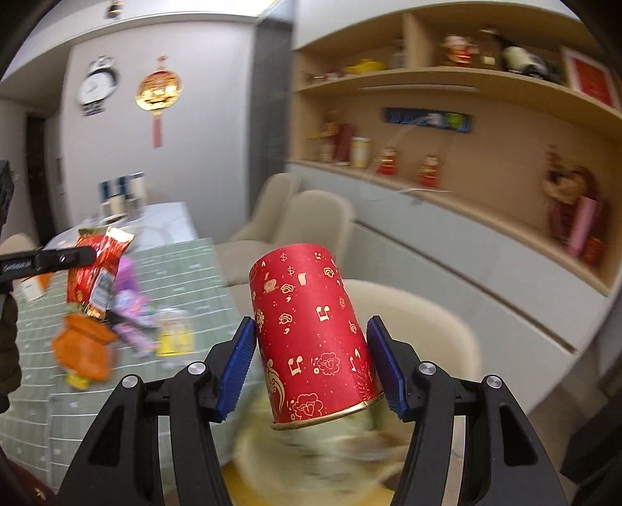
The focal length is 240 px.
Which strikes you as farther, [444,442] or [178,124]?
[178,124]

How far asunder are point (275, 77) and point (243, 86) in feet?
1.919

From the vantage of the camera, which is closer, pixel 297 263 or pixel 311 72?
pixel 297 263

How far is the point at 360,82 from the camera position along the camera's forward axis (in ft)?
2.836

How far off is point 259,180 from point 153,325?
1.702 metres

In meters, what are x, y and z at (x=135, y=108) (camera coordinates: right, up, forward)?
(-1.458, 1.273, 1.274)

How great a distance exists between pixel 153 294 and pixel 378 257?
2.675 feet

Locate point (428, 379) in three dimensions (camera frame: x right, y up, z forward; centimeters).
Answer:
(3.9, -3.8, 6.6)

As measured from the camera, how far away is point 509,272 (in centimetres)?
51.2

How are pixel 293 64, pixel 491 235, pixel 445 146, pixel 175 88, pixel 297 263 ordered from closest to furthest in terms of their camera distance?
pixel 297 263 < pixel 491 235 < pixel 445 146 < pixel 293 64 < pixel 175 88

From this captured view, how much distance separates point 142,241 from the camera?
0.735 meters

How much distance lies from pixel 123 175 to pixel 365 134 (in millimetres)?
1931

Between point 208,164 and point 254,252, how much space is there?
113.7cm

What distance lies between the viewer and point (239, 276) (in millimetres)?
1164

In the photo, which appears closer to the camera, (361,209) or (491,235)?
(491,235)

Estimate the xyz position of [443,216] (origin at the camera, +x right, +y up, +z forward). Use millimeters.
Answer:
(419, 145, 672)

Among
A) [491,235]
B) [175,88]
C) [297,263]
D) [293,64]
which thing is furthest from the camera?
[175,88]

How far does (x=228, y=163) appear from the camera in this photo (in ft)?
6.531

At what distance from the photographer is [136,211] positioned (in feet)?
3.124

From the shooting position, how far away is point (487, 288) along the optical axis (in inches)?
23.04

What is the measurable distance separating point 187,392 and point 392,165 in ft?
4.003

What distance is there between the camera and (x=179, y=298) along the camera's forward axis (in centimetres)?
48.8

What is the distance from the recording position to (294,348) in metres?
0.090
